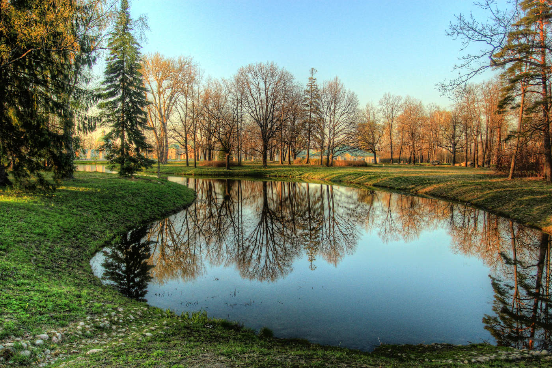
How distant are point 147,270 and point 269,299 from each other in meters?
3.86

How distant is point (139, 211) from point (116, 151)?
1064 cm

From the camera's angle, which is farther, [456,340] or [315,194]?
[315,194]

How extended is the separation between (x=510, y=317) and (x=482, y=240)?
6.24 meters

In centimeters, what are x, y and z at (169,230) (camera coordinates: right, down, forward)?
(-467, 202, 1276)

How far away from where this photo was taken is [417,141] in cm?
5778

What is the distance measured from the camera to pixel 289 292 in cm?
720

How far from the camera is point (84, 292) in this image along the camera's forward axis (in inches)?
230

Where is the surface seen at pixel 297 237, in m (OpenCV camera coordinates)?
(0.88, 2.21, 11.99)

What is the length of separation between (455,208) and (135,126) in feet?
78.2

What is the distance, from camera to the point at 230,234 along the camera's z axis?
1260 centimetres

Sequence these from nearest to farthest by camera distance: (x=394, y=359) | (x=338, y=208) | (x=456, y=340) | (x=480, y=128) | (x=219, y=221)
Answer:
(x=394, y=359) → (x=456, y=340) → (x=219, y=221) → (x=338, y=208) → (x=480, y=128)

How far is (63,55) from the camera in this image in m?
11.0

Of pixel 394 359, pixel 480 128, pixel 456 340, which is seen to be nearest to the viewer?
pixel 394 359

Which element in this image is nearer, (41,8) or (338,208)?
(41,8)

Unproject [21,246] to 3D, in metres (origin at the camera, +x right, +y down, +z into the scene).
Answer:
(-6.42, 1.58, 7.36)

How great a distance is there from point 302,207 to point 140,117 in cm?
1613

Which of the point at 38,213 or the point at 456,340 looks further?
the point at 38,213

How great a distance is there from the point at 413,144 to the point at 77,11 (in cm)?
5528

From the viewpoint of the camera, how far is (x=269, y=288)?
7.46 meters

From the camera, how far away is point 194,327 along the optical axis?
17.0ft

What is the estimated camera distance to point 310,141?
172 feet

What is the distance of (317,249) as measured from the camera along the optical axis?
35.0 feet
